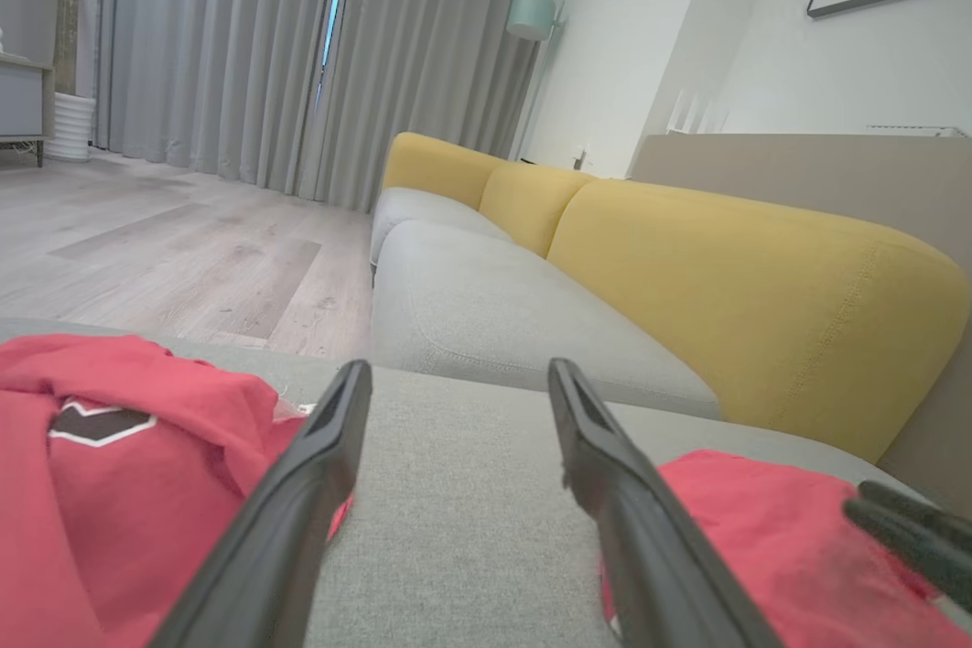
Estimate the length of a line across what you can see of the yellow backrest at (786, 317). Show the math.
True size: about 109.9 cm
Opposite edges: (549, 250), (945, 363)
Apparent size = sqrt((945 - 549)^2 + (363 - 250)^2) = 412 px
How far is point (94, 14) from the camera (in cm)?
268.8
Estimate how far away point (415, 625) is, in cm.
19.2
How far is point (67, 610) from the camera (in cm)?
12.3
